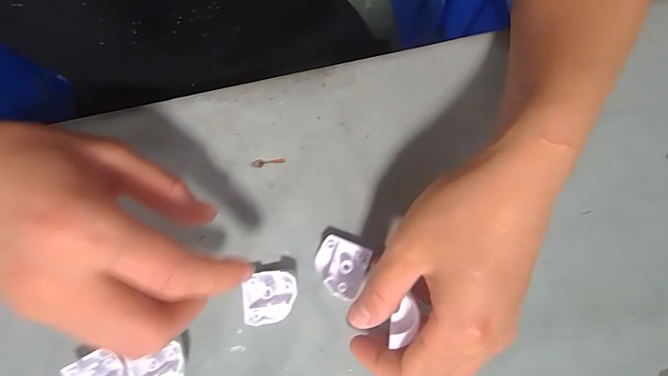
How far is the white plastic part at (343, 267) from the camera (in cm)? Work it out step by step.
Endpoints: (354, 242), (332, 296)
Real size ≈ 3.6 cm
Size in the image = √((354 - 332)² + (296 - 242)²) = 58 px
Focal length ≈ 360 px
Distance from the camera = focal length · real size / size in the image = 360 · 3.6 / 58 = 22.3 cm
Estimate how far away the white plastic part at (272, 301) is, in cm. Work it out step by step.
Endpoints: (241, 294), (297, 294)
Real size ≈ 3.4 cm
Size in the image = 297 - 241 = 56 px
Distance from the camera = focal length · real size / size in the image = 360 · 3.4 / 56 = 21.9 cm
